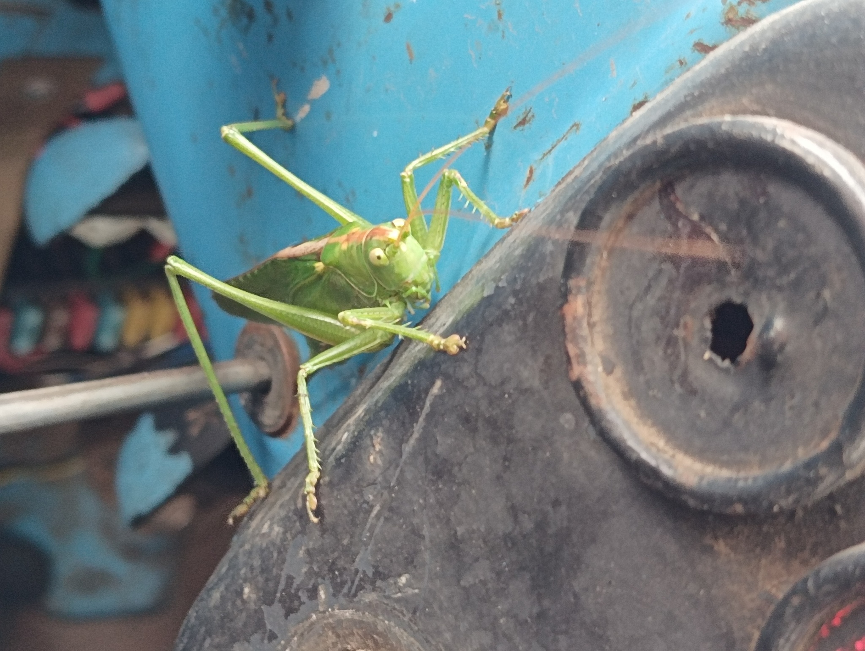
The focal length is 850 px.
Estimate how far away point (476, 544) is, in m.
0.120
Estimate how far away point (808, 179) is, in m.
0.102
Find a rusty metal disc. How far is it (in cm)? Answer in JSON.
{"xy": [282, 378], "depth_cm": 18.5}
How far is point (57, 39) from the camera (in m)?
0.230
